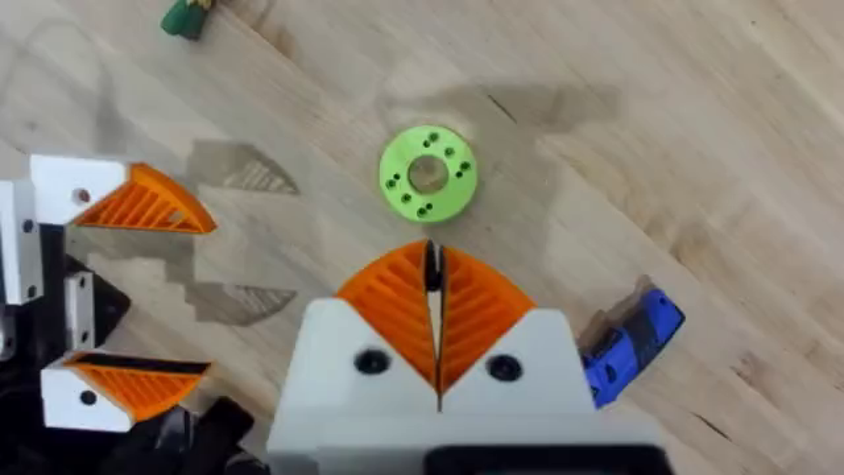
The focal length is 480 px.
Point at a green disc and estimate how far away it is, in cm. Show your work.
Pixel: (429, 165)
Endpoints: (380, 174), (476, 174)
Span in pixels = 476 - 380 = 96 px
Physical span ≈ 8.9 cm
Depth = focal length × physical span / span in pixels = 480 × 8.9 / 96 = 44.5 cm
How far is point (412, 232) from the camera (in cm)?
47.7
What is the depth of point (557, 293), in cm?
49.3
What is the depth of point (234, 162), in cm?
46.0
